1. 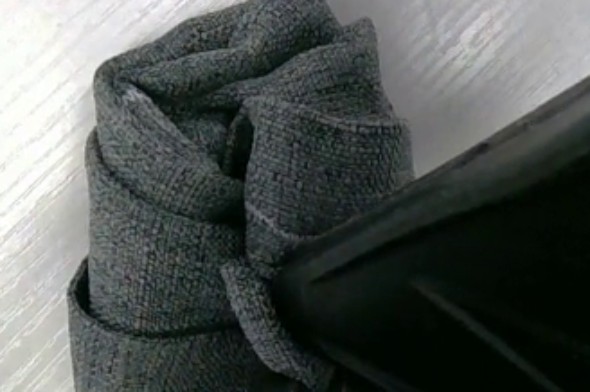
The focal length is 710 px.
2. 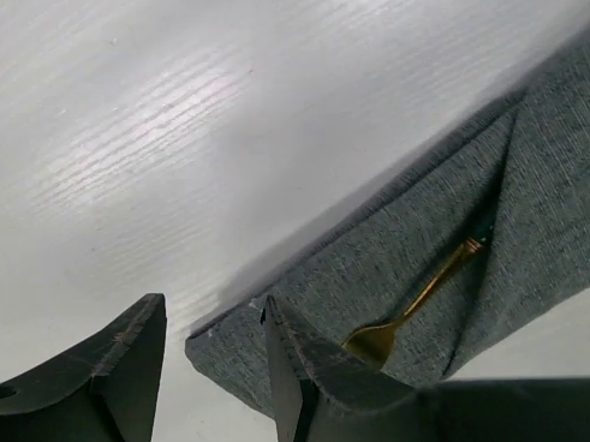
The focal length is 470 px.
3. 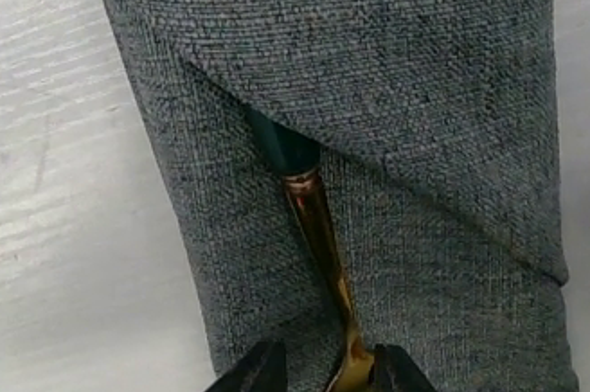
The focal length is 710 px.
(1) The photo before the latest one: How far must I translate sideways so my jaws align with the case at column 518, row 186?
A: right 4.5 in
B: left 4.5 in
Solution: A
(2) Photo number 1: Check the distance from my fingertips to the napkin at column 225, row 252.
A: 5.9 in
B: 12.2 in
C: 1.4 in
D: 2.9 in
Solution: C
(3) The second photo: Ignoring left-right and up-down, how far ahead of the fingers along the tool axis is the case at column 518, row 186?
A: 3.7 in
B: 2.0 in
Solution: B
